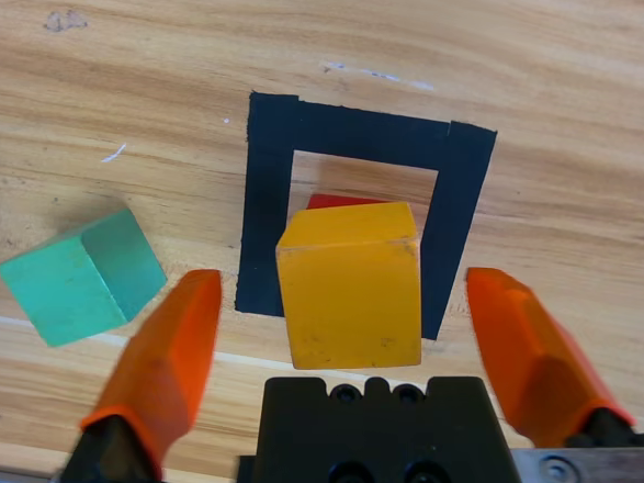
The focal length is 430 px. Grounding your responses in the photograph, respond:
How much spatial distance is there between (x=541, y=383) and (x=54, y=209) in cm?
21.1

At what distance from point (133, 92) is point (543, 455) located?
0.620 feet

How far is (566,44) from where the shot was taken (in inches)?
6.48

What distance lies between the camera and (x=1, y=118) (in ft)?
0.62

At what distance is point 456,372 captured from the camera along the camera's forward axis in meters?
0.22

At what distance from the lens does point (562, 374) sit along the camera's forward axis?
3.83 inches

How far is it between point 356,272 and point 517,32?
4.69 inches

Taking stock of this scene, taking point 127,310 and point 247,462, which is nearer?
point 247,462

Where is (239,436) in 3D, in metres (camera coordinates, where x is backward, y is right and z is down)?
(-0.243, -0.048, 0.112)

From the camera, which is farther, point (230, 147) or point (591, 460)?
point (230, 147)

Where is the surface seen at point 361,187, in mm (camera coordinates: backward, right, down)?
(-189, 17, -24)

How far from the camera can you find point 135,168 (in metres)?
0.19

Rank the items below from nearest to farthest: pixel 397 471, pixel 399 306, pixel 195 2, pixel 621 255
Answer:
pixel 397 471 → pixel 399 306 → pixel 195 2 → pixel 621 255

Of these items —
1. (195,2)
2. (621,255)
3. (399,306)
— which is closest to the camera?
(399,306)

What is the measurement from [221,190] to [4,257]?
11.8 cm

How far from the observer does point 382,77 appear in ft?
0.57

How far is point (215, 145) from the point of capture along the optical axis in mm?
187

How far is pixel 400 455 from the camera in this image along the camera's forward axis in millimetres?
68

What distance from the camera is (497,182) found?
184 millimetres

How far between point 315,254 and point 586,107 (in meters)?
0.13

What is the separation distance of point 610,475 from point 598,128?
148 mm

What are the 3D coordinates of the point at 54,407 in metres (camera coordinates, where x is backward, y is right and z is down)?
(-0.246, -0.156, 0.097)

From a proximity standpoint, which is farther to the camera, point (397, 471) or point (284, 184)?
point (284, 184)
